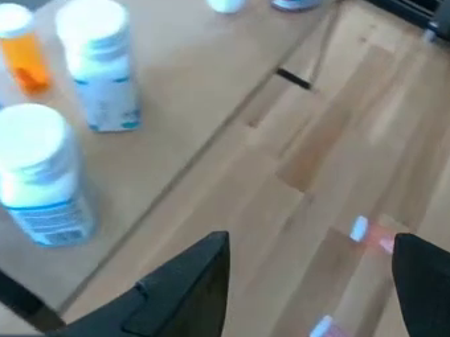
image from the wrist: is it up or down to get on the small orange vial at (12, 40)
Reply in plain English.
Camera frame says up.
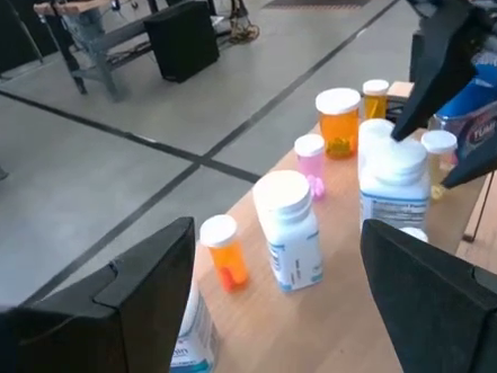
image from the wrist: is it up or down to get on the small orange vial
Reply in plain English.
Camera frame says down.
